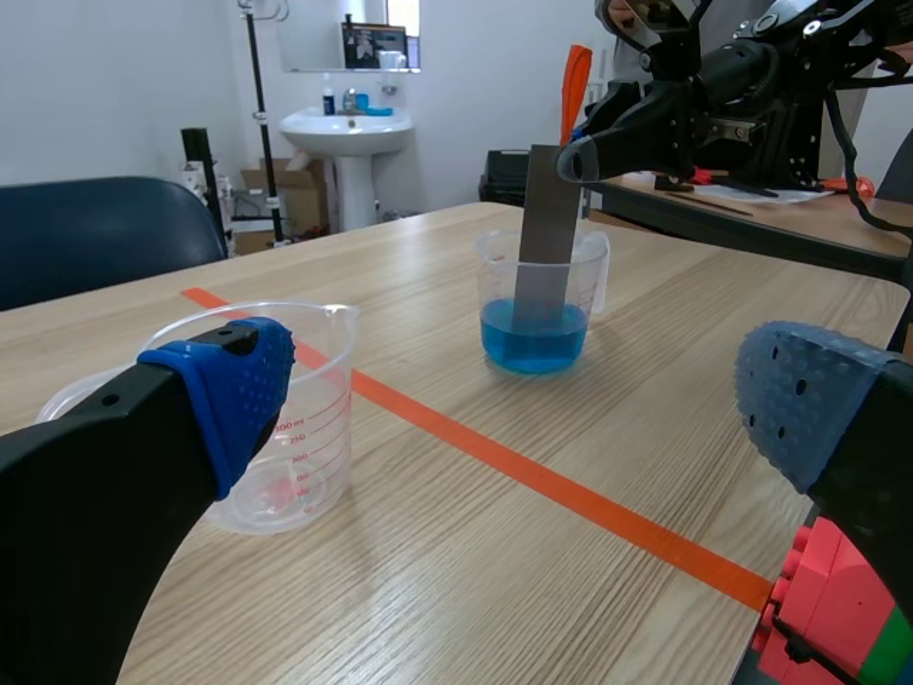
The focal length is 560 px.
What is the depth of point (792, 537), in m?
0.263
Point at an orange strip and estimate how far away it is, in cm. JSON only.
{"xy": [666, 545], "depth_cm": 25.7}
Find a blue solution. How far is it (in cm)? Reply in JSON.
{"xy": [521, 346], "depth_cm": 38.8}
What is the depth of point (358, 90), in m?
2.458
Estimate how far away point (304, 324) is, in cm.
27.7
